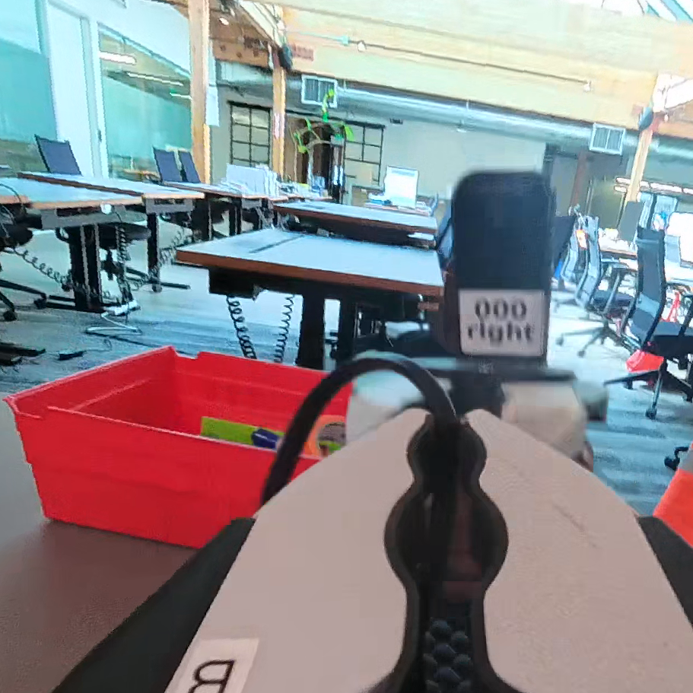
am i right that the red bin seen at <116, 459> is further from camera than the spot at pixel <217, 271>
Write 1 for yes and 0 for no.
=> 0
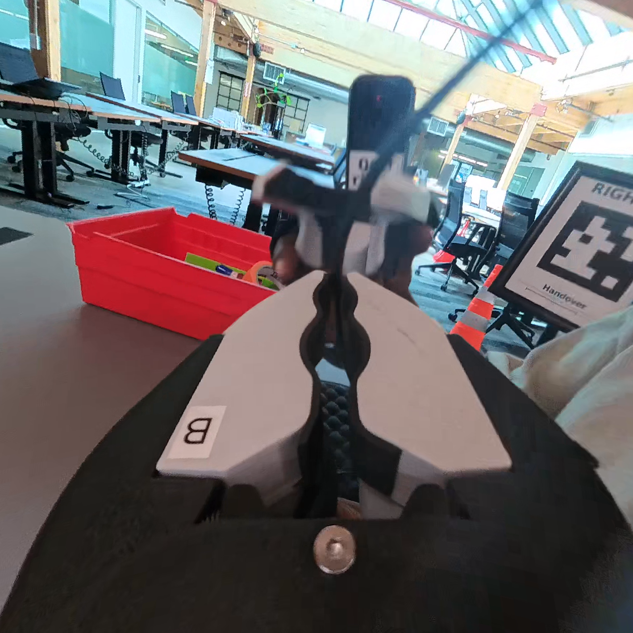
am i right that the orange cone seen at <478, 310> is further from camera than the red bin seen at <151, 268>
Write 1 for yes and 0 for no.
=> 1
